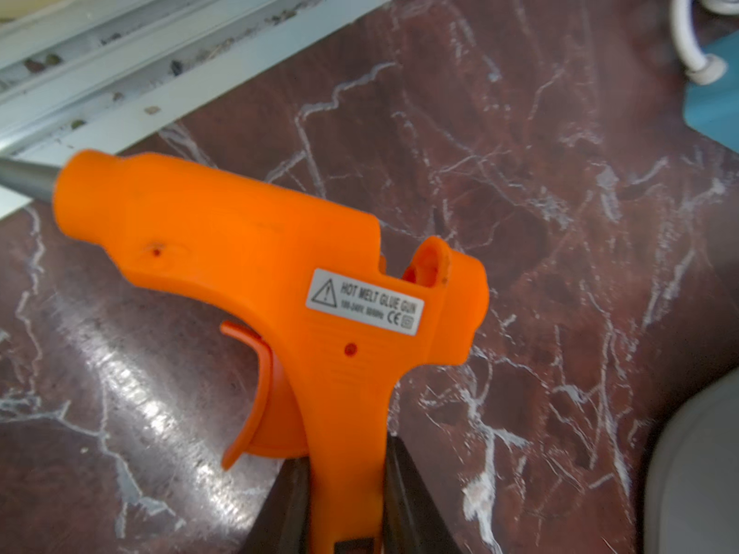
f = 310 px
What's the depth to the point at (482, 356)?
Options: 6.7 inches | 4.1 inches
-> 6.7 inches
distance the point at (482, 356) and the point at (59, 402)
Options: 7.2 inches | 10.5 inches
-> 7.2 inches
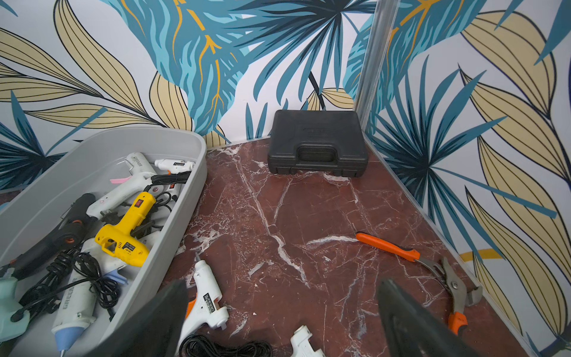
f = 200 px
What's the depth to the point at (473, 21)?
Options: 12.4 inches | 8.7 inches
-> 12.4 inches
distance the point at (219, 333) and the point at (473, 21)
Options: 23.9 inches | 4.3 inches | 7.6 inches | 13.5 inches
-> 23.9 inches
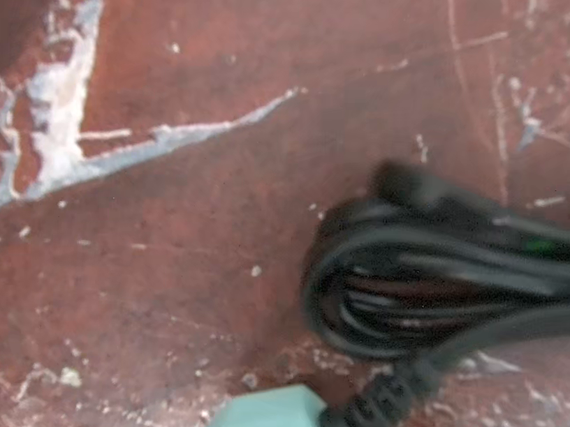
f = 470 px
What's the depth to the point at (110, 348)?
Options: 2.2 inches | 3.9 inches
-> 3.9 inches
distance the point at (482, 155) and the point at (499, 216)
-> 0.4 inches.
